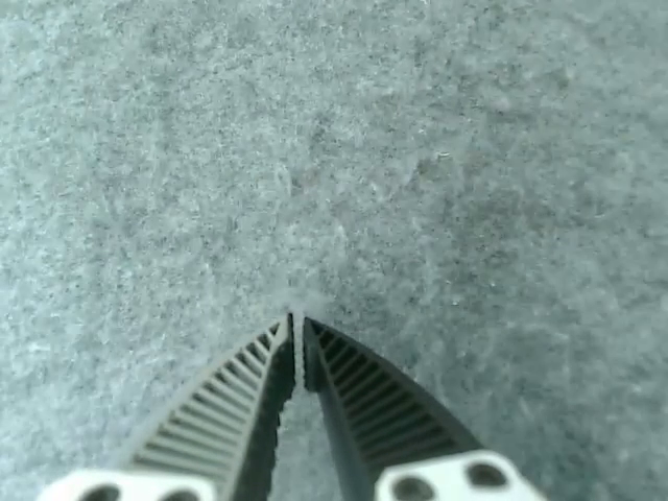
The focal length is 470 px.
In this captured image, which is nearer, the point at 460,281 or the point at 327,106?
the point at 460,281

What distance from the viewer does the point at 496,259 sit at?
0.521ft

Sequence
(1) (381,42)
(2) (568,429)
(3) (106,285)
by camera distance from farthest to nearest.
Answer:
(1) (381,42) > (3) (106,285) > (2) (568,429)

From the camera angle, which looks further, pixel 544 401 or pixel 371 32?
pixel 371 32

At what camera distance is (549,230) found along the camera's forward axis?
0.527ft

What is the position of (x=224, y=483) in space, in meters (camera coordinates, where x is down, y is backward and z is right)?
(0.037, -0.076, -0.017)

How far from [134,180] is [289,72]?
72mm

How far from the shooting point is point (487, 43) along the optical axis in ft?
0.597

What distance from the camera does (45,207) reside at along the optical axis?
0.570 feet

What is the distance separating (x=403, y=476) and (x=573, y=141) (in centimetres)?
14.3

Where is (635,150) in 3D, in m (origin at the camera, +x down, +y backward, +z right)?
(-0.036, -0.167, 0.107)

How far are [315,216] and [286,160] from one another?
25mm

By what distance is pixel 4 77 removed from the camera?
0.624 ft

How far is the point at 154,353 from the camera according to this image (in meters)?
0.157

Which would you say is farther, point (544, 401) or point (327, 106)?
point (327, 106)

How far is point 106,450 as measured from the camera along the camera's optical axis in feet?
0.492

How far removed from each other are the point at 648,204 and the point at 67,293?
0.664ft

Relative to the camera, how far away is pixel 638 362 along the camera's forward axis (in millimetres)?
147

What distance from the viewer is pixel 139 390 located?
0.154m

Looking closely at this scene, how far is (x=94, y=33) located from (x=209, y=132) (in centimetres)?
6.9

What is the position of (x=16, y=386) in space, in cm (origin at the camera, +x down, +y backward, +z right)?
(4.5, -15.7, -10.5)

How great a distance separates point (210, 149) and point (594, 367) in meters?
0.150

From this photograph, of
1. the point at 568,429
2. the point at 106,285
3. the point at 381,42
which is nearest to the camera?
the point at 568,429
